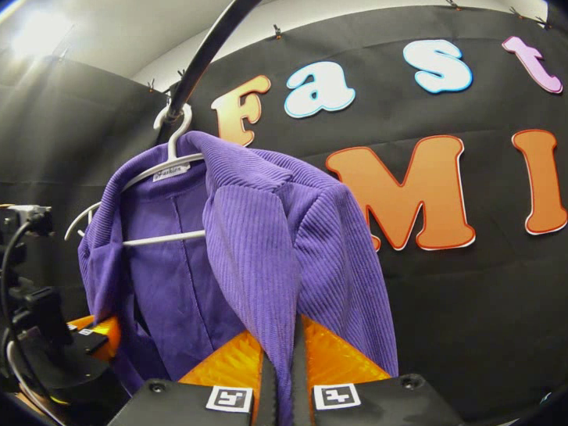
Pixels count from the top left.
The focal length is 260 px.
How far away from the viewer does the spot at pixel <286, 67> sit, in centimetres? approximately 78.7 cm
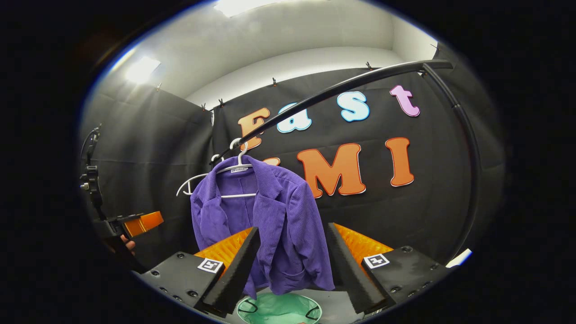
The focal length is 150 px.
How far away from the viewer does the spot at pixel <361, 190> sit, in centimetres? approximately 72.2 cm
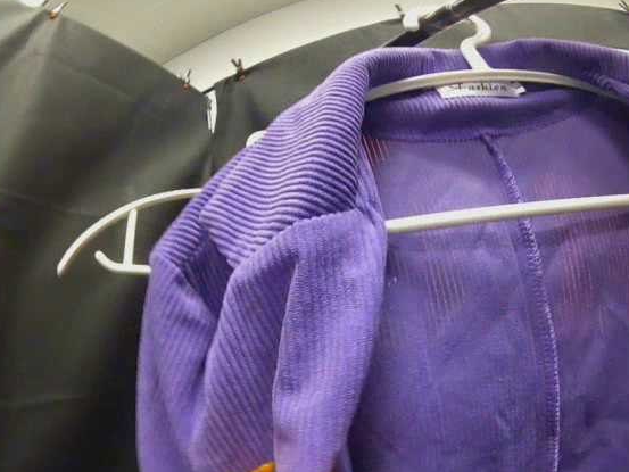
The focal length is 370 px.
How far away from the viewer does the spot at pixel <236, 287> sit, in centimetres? approximately 13.0 cm
